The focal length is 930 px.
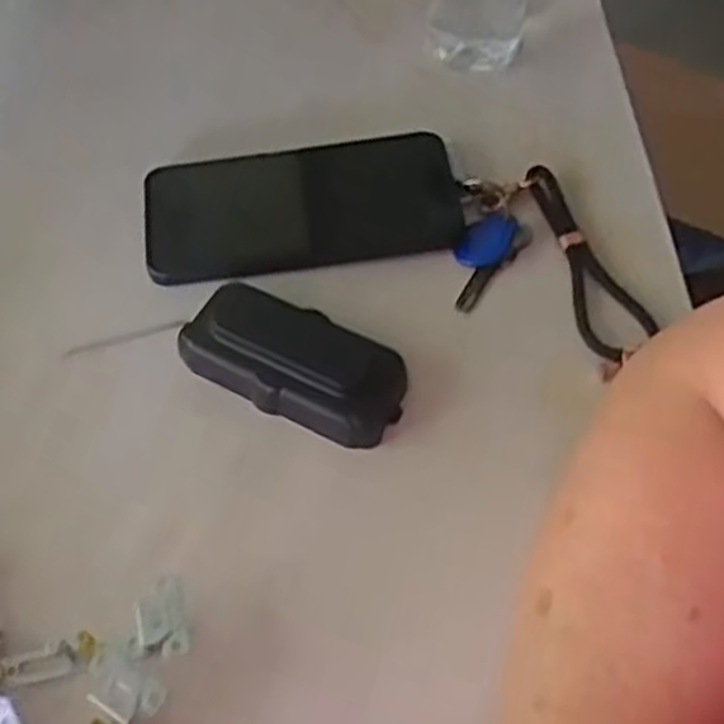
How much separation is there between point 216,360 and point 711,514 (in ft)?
0.735

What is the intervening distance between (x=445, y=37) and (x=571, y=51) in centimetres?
8.3

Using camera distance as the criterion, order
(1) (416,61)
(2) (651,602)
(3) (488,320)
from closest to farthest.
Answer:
(2) (651,602) < (3) (488,320) < (1) (416,61)

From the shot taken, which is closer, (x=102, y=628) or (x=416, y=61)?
(x=102, y=628)

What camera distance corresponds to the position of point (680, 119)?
3.985 feet

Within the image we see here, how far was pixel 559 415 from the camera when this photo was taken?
429mm

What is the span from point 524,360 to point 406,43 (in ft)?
0.785

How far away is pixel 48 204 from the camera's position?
0.471m

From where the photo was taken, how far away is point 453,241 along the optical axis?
0.495 metres

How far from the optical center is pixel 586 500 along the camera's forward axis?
1.152 ft

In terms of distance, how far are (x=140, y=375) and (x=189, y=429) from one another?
40 millimetres

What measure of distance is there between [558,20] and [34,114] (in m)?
0.336

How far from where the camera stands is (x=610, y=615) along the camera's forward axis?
0.316 metres

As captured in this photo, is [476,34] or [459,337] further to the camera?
[476,34]

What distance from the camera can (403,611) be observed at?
0.385 meters

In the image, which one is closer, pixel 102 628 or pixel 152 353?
pixel 102 628

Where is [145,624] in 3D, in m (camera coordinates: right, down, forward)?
(-0.086, 0.103, 0.363)

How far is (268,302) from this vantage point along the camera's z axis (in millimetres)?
453

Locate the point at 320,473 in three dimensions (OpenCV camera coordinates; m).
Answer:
(-0.019, 0.050, 0.418)

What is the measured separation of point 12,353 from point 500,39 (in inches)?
13.96

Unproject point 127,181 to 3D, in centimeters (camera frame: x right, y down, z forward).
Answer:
(-12.9, -9.9, 50.1)

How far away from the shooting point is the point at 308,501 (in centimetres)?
41.3

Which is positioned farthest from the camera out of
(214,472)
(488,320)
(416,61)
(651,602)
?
(416,61)
